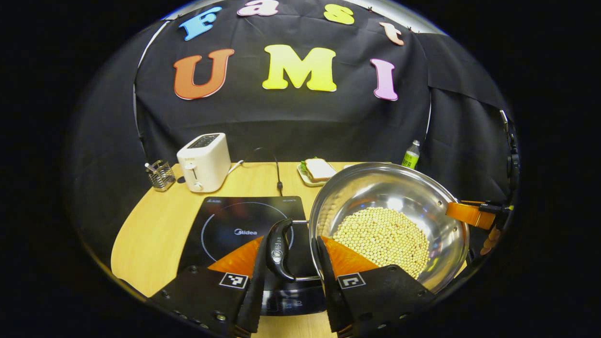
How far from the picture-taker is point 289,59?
526mm

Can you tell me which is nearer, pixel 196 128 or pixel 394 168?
pixel 394 168

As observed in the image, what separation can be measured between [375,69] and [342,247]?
2.928 feet

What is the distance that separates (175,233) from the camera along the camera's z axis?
9.81 inches

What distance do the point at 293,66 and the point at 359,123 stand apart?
450 millimetres

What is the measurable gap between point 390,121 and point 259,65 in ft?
2.397

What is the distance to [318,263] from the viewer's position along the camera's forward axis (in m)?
0.103

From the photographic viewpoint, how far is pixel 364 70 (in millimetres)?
581

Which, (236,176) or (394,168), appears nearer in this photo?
(394,168)

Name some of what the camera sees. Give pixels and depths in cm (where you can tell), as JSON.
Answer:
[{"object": "wire utensil holder", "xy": [161, 175]}, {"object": "black induction cooktop", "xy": [231, 222], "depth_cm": 29.0}, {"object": "white toaster", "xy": [204, 161], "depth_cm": 37.5}, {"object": "plate", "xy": [311, 183], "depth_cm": 50.2}, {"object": "steel pot", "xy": [389, 189], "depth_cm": 25.7}]

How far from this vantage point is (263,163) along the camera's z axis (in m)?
0.647

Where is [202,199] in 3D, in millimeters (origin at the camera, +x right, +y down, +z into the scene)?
(-298, 104, 389)

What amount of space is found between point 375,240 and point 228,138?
70.1 cm

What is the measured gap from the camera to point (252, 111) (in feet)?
2.039

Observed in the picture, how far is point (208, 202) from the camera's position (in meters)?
0.334

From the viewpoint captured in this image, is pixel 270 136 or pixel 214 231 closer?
pixel 214 231

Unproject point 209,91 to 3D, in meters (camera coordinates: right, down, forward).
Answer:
(-0.404, -0.400, 0.519)

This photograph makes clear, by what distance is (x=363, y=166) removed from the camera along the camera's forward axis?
0.812ft
